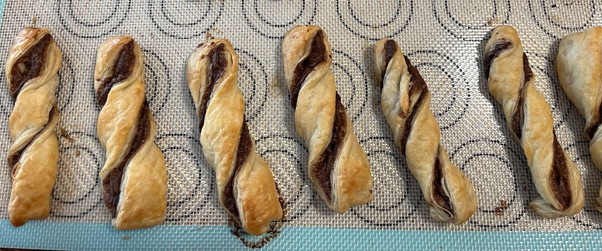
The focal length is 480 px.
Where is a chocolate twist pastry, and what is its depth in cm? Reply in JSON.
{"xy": [32, 123], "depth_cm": 26.9}
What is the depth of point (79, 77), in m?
0.292
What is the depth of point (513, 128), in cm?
27.9
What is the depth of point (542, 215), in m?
0.271
